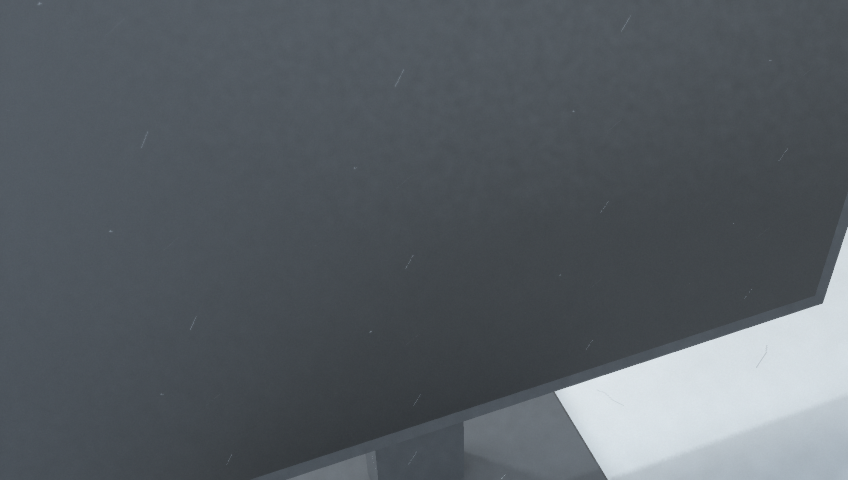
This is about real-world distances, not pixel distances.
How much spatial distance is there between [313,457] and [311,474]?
95 millimetres

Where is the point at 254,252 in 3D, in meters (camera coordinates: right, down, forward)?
(-0.075, 0.005, 0.466)

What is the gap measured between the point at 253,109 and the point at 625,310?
0.267m

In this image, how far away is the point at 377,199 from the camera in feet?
1.549

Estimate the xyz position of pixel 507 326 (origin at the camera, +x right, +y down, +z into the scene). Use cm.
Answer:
(4.4, 4.6, 56.4)

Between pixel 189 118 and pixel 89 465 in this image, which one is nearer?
pixel 189 118

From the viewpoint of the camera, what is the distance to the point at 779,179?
0.568 meters

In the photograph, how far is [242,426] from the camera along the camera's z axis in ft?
1.764

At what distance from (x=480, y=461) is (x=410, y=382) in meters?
0.129

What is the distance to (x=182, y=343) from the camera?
0.485 meters

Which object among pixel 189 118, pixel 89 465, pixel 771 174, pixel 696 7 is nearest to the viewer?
pixel 189 118

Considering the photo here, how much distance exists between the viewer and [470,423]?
69.0cm

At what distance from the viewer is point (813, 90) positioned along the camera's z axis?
0.532 meters

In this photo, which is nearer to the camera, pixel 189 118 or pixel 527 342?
pixel 189 118

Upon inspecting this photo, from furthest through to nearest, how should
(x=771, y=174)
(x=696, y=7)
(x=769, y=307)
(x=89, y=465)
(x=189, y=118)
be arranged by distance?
(x=769, y=307)
(x=771, y=174)
(x=89, y=465)
(x=696, y=7)
(x=189, y=118)

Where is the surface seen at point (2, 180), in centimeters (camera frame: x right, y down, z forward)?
(-15.8, -2.2, 39.8)

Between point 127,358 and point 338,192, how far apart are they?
0.405ft

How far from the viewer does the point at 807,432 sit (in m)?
0.689

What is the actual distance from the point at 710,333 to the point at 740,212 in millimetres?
97

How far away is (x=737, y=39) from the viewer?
1.607ft

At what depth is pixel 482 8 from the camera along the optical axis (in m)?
0.427

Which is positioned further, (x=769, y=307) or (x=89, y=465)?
(x=769, y=307)

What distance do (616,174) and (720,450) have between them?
25.2 cm
